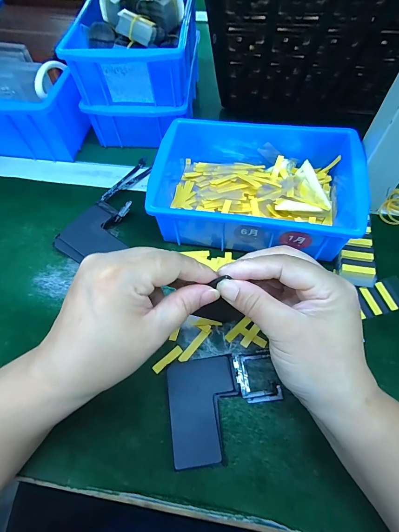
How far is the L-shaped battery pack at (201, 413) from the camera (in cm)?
23.7
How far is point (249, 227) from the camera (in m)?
0.279
